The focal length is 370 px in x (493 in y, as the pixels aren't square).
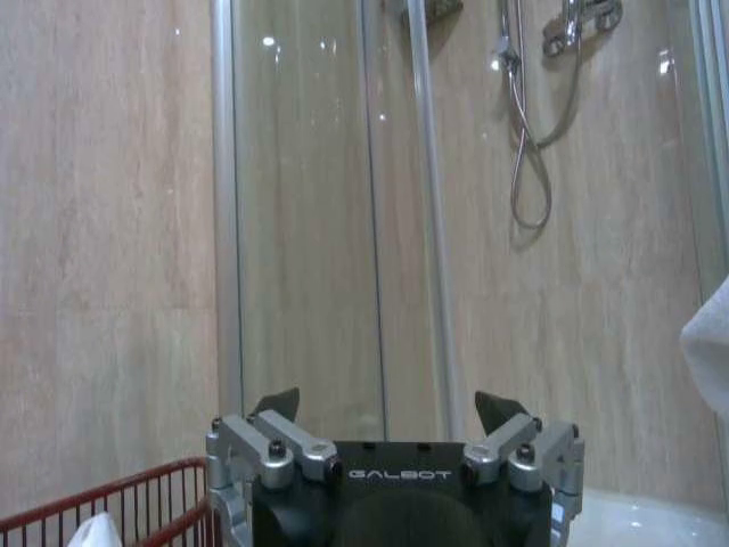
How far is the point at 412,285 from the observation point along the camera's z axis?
0.520 meters

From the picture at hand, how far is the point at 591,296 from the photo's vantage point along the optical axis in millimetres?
1094

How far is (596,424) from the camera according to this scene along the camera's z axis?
1062mm

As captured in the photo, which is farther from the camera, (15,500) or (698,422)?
(698,422)

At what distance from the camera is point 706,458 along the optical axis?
0.921m

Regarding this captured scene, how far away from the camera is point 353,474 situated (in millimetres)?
129

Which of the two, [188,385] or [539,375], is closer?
[188,385]

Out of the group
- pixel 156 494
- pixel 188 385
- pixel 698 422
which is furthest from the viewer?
pixel 698 422

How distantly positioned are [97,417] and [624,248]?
4.194 ft

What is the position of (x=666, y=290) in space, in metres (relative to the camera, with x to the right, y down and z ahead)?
(0.809, 0.026, 0.995)

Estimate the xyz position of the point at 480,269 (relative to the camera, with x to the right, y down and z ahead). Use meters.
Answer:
(0.387, -0.021, 1.292)

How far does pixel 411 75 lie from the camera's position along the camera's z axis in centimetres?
53.7

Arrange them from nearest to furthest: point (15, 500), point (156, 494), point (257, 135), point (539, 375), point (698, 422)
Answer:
1. point (15, 500)
2. point (156, 494)
3. point (257, 135)
4. point (698, 422)
5. point (539, 375)

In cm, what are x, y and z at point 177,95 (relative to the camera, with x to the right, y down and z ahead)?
(-37.3, -26.5, 70.9)

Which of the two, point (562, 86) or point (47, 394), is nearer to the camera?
point (47, 394)

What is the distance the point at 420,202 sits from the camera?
1.717 ft

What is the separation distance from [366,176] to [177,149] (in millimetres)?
397

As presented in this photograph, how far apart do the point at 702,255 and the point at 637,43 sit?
49.3 centimetres

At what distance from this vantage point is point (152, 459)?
61.8 centimetres

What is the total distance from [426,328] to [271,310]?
0.323 m

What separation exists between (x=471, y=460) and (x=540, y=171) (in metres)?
1.236

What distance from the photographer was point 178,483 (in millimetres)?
607

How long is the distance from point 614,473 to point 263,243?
1.057 meters
